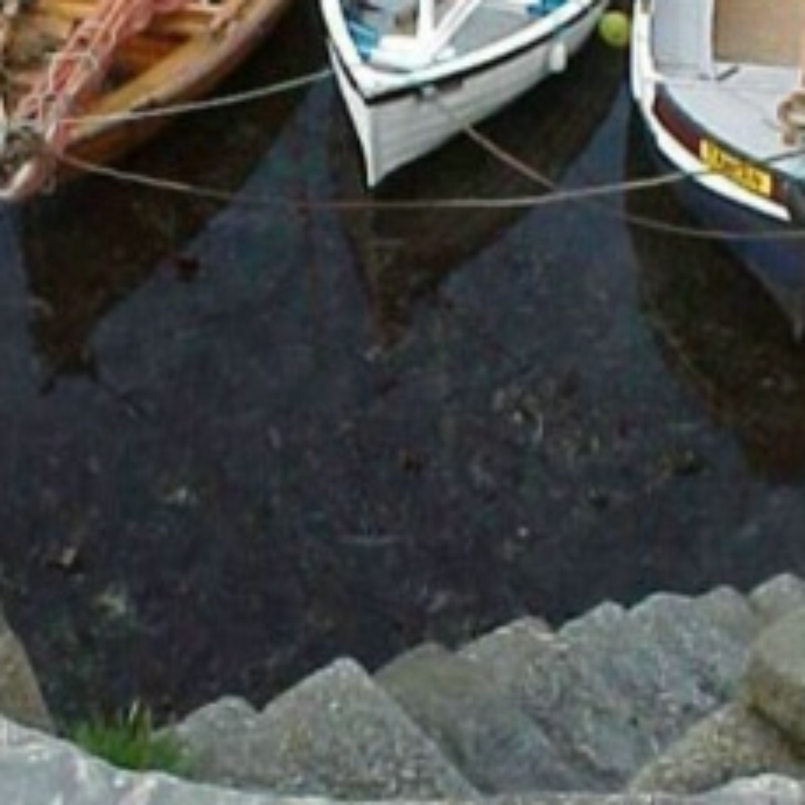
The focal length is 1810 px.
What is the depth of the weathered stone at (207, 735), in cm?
479.7
